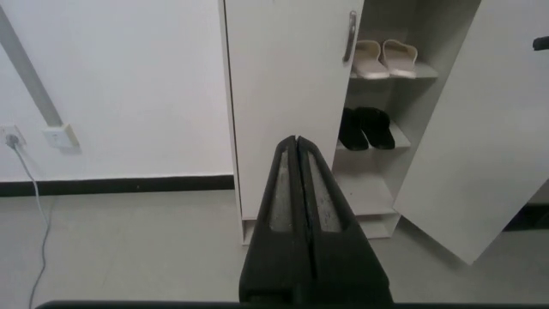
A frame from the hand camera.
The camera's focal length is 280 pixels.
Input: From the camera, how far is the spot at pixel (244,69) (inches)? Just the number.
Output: 21.9
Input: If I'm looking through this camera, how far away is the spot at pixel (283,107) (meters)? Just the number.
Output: 0.623
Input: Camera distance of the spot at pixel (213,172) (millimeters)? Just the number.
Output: 1111
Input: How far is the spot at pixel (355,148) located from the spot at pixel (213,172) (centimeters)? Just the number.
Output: 57.5
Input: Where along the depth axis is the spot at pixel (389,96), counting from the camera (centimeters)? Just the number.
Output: 97.1
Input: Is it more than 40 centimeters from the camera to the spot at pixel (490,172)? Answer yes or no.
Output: Yes
